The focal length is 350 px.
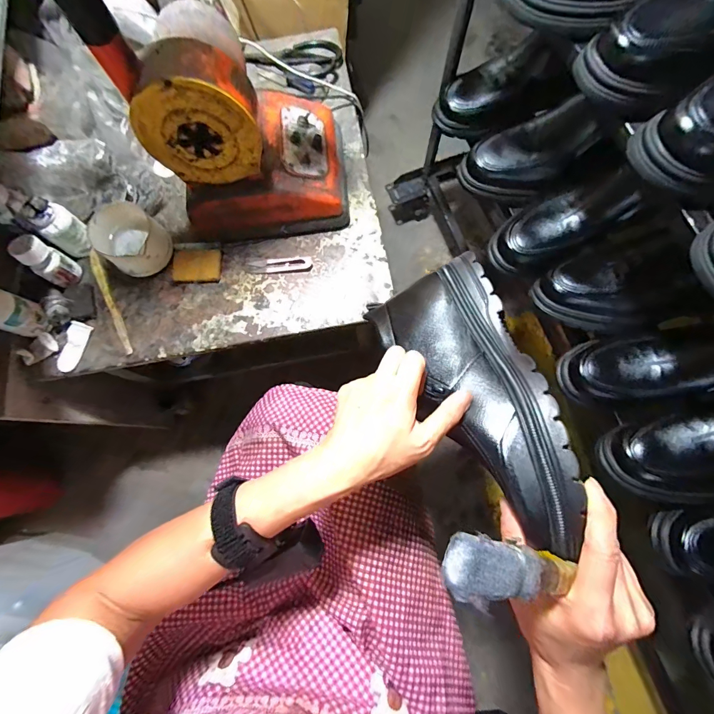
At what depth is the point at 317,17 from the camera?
0.660 m

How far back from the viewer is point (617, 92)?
335mm

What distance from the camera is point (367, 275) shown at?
0.526 m

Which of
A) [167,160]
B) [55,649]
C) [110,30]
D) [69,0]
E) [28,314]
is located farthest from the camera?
[28,314]

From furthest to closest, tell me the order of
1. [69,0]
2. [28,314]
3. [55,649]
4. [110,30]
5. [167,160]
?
1. [28,314]
2. [167,160]
3. [110,30]
4. [69,0]
5. [55,649]

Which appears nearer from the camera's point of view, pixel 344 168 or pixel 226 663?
pixel 226 663

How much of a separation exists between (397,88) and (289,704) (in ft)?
4.549

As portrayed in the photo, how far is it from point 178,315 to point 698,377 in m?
0.707

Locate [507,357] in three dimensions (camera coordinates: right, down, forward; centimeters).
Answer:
(12.7, 0.0, 29.3)

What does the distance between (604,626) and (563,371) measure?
35.2 centimetres

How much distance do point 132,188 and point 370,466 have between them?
1.909 ft

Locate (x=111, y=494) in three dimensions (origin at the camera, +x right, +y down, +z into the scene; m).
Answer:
(-0.601, 0.338, 0.853)

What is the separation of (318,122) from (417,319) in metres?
0.368

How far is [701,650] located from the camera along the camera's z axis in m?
0.412

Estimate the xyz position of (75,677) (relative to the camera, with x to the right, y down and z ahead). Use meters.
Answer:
(-0.164, 0.187, 0.204)

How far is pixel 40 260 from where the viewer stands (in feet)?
1.573

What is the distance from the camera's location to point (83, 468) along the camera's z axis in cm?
83.8

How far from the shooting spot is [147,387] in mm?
720

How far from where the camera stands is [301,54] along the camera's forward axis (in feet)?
2.016

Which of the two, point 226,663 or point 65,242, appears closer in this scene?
point 226,663

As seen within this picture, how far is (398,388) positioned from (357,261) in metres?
0.309

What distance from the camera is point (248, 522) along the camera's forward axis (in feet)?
0.859
